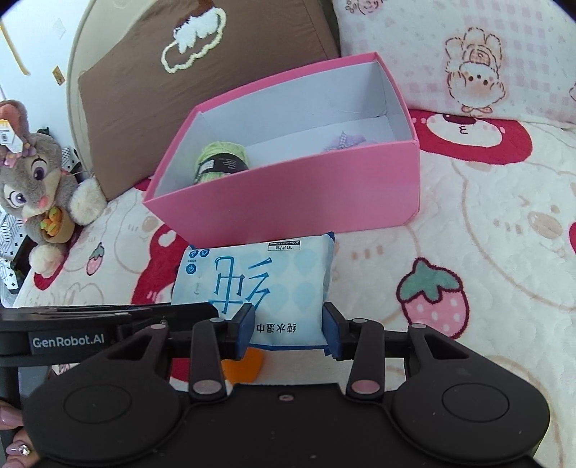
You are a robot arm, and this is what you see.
Question: Can you tell how far the point at (477, 285) is from the camera? Roughly is fine. Tell me briefly.
Answer: 8 inches, roughly.

Question: Can you tell me which is farther away, the point at (196, 338) or the point at (244, 269)? Tell me briefly.
Answer: Farther: the point at (244, 269)

Question: depth check: the point at (345, 77) vs the point at (64, 253), which is farther
Tell me briefly.
Answer: The point at (64, 253).

Question: Depth reading at the point at (471, 89)? Roughly is fine. Answer in a sentence.
Answer: The point at (471, 89) sits about 10 inches away.

Question: The point at (244, 269) to the point at (345, 77), how far? Roughly is fine. Tell me briefly.
Answer: Approximately 12 inches.

